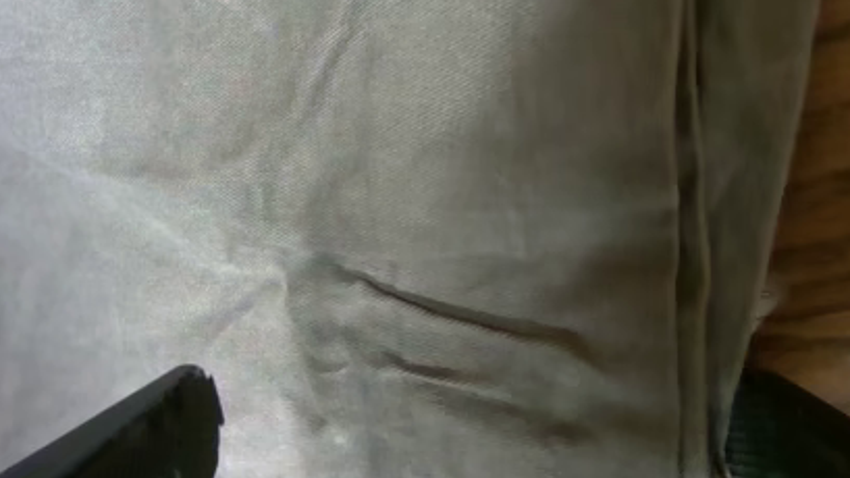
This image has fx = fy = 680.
1. In the gripper's frame, what's the up/down move from the current aim to the grey cloth at <308, 67>, in cm? A rough figure will do.
up: 4
2. How much farther forward along the tool axis is the grey cloth at <308, 67> than the fingertips, in cm? A rough figure will do. Digits only.
3
3. lateral offset of the grey cloth at <308, 67> from the gripper fingers, in cm? A rough figure will do.
left: 3
